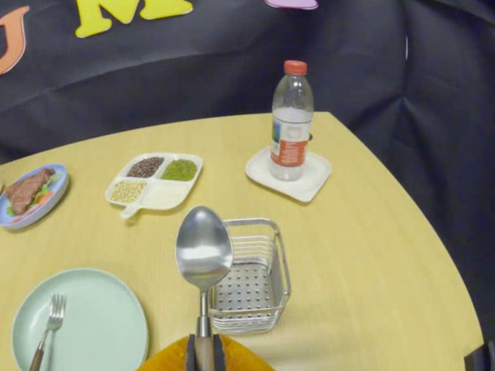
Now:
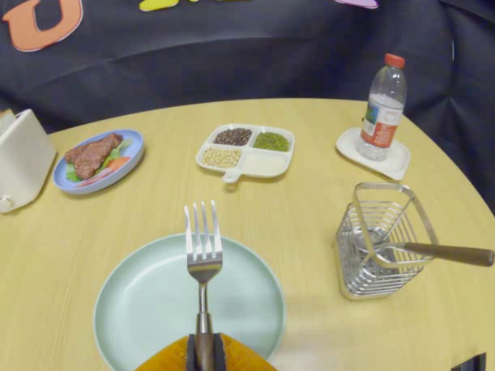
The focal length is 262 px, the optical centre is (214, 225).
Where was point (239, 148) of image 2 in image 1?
[145, 180]
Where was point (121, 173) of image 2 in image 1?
[46, 209]
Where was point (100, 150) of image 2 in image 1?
[32, 186]
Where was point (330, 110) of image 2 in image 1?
[257, 126]
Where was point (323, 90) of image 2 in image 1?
[260, 104]
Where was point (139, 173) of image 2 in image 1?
[62, 207]
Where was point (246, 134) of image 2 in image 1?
[158, 163]
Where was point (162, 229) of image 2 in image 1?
[70, 262]
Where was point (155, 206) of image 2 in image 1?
[68, 241]
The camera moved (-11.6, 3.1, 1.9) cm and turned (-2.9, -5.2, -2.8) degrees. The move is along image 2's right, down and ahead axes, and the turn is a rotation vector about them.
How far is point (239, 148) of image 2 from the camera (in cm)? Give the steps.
Match in image 1: (145, 180)
Lens distortion: too large to triangulate
Depth ≈ 42.0 cm
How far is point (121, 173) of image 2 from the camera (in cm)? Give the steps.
Match in image 1: (46, 209)
Lens distortion: too large to triangulate
Depth ≈ 41.4 cm
